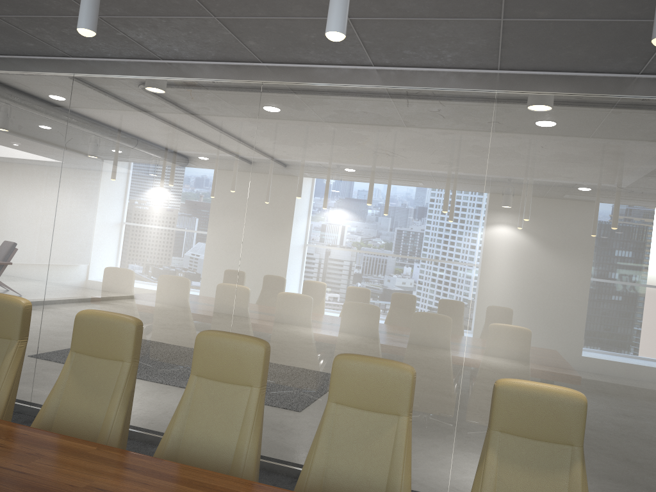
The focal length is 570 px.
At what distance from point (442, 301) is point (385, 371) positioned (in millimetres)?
1806

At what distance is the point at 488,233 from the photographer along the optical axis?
4465 mm

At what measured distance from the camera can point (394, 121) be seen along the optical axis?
470 centimetres

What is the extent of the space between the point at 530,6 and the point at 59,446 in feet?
11.3

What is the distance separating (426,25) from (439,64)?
731mm

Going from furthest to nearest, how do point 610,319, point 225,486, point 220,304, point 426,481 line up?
point 220,304, point 426,481, point 610,319, point 225,486

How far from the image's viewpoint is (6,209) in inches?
225

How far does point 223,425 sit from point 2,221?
13.2 ft

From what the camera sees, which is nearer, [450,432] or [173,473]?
[173,473]

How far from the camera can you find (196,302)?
5103 mm

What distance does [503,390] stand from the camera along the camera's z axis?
277 cm

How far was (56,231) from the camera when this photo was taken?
554 cm

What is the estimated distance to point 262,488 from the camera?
237 cm

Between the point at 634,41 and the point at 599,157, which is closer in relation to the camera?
the point at 634,41

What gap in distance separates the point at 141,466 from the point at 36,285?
149 inches

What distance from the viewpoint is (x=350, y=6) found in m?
3.65

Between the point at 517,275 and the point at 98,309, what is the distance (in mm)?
3787

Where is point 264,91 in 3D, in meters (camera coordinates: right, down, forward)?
(-0.56, -1.37, 5.03)

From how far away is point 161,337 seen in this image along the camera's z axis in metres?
5.18

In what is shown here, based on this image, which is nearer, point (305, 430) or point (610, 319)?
point (610, 319)

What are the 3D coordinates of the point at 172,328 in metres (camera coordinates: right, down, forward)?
(-1.41, 0.75, 5.15)

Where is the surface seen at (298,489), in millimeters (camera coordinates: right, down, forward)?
(-143, 1197, 2796)

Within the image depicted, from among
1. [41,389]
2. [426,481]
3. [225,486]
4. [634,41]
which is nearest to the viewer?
[225,486]
